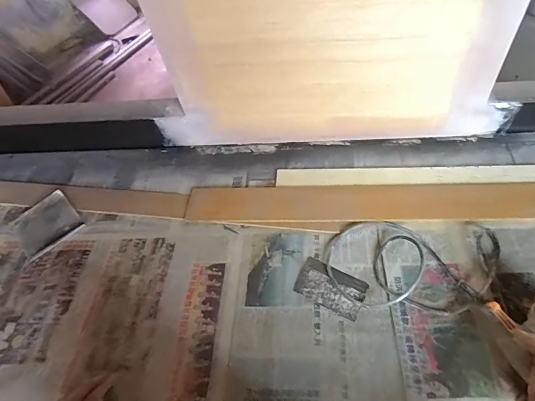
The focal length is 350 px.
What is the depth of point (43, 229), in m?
0.73
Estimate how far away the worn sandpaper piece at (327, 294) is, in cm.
61.6
